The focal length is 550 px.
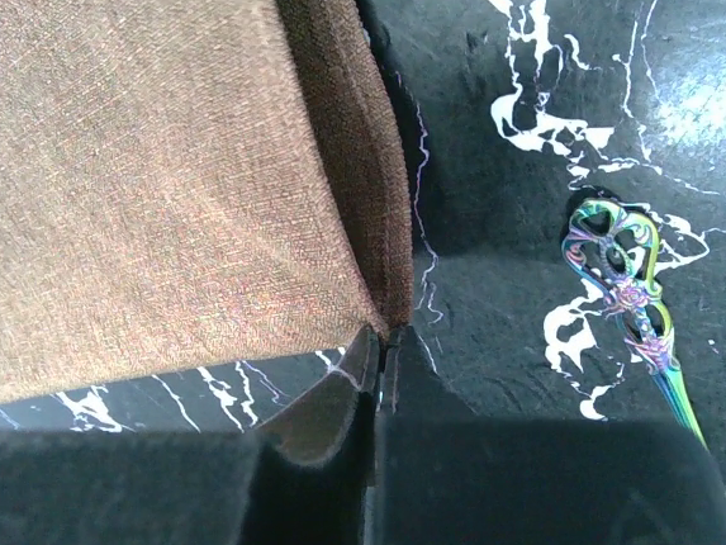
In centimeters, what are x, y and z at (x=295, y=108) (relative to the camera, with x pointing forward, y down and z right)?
(15.2, -4.5, -1.8)

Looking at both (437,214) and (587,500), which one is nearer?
(587,500)

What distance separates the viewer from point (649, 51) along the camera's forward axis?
0.394 feet

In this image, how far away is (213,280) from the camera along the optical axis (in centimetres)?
19.8

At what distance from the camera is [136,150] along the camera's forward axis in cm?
18.0

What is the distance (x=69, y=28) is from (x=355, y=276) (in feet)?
0.36

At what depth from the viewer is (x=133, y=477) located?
3.3 centimetres

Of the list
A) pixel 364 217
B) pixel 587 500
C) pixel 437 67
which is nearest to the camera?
pixel 587 500

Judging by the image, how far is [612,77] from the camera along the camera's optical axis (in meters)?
0.13

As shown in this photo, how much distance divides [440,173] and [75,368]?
0.660 feet

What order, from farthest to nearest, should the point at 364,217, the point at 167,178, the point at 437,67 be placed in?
the point at 167,178
the point at 364,217
the point at 437,67

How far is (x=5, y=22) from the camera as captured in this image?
171 millimetres

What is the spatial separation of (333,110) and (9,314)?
7.63 inches

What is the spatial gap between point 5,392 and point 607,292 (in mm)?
302

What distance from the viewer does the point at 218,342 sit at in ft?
0.70

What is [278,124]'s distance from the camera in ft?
0.51

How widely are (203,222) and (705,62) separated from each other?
0.15 meters

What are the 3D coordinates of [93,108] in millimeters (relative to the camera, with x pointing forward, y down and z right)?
(178, -51, -83)

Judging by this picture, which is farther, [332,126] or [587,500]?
[332,126]

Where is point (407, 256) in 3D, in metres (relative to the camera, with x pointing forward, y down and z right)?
(0.163, -0.005, 0.013)

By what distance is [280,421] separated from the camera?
8.4 cm

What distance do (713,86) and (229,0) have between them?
0.12 meters
